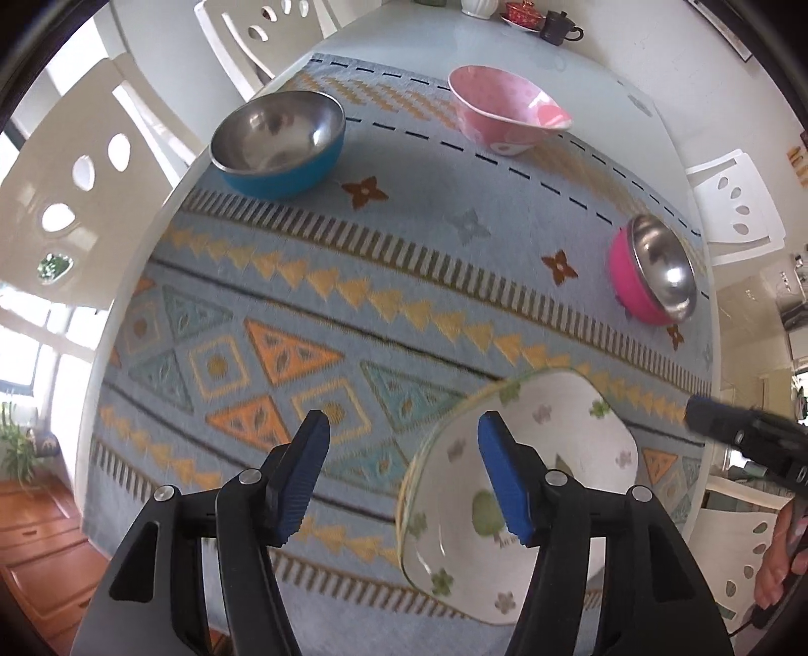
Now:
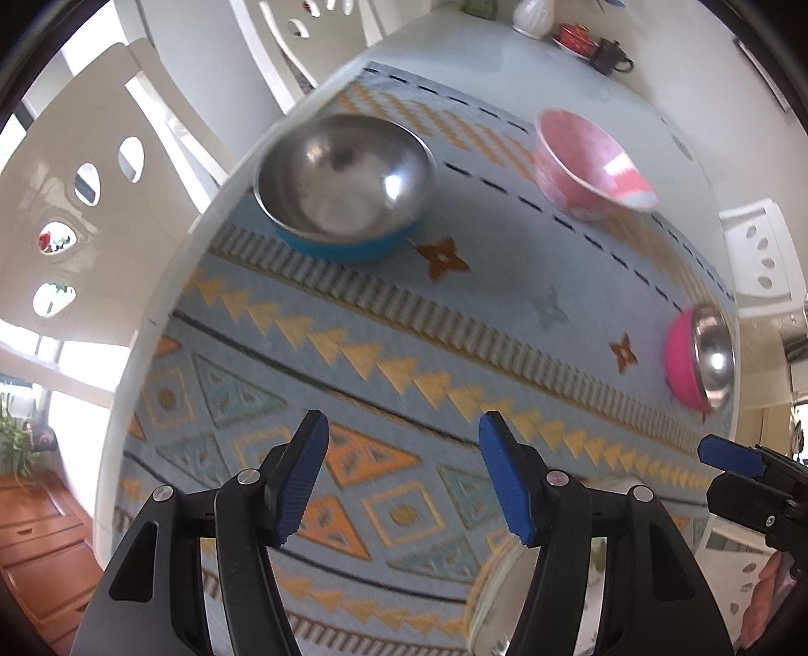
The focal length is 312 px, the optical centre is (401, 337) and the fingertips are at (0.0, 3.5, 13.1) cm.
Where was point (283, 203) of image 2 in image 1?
[229, 156]
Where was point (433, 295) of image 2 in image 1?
[355, 219]
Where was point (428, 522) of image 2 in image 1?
[355, 420]
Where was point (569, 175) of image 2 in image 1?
[476, 111]
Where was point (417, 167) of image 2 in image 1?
[333, 119]
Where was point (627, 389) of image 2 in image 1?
[568, 301]
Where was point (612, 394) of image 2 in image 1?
[549, 304]
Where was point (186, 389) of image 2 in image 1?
[155, 316]
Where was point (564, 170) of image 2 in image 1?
[470, 107]
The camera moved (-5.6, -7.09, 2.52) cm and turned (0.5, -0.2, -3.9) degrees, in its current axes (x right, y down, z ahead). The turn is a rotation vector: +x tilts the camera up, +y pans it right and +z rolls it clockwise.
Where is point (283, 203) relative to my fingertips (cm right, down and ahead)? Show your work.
Same point in image 1: (229, 156)
Lens distortion: too large to triangulate
Estimated depth: about 18.0 cm
Right of the camera: about -7.7 cm
Down from the camera: about -8.7 cm
From the fingertips = (right, down, depth) - fingertips = (-7.7, -8.7, 18.0) - (0.0, 3.5, 13.1) = (-7.7, -12.2, 4.9) cm
Between the fingers? no
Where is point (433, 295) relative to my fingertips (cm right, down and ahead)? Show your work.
Same point in image 1: (355, 219)
Lens distortion: too large to triangulate
Estimated depth: about 23.1 cm
Right of the camera = (x - centre x) * depth / focal length = (433 - 401) * 23.1 / 312 = 2.4 cm
Down from the camera = (y - centre y) * depth / focal length = (295 - 337) * 23.1 / 312 = -3.1 cm
From the fingertips = (right, down, depth) - fingertips = (2.4, -3.1, 23.1) - (0.0, 3.5, 13.1) = (2.4, -6.6, 10.0) cm
Between the fingers? no
